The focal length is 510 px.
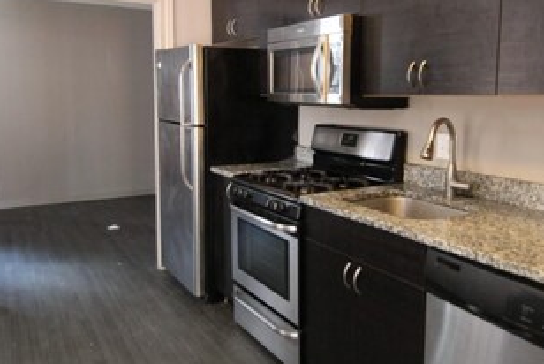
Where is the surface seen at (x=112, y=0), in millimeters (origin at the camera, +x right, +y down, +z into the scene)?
(-1154, -1324, 3769)

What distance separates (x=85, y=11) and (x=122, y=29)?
470 mm

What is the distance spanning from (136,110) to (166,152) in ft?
11.4

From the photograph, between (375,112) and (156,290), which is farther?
(156,290)

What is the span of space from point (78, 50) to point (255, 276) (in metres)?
4.84

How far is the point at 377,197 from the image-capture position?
7.86ft

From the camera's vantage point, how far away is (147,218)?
580 centimetres

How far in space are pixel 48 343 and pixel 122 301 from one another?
625 millimetres

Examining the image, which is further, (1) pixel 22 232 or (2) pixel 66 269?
(1) pixel 22 232

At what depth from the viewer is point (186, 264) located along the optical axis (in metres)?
3.54

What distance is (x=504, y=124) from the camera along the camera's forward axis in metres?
2.18

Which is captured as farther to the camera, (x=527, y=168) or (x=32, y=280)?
(x=32, y=280)

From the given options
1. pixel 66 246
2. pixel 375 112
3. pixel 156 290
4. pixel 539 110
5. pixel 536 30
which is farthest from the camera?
pixel 66 246

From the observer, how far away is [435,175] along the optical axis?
2471mm

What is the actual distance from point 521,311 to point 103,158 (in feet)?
20.3

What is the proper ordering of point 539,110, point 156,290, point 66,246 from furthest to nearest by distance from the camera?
1. point 66,246
2. point 156,290
3. point 539,110

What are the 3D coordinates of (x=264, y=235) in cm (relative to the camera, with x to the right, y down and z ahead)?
(-3, 28, 267)

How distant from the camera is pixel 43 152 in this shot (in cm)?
649

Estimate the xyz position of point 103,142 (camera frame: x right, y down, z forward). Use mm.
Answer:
(-2166, -525, 6776)

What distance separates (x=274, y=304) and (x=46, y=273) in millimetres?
2267

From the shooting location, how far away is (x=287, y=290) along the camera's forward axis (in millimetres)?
2519

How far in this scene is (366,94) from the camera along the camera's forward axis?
244 cm

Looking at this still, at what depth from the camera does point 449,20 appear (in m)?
1.96
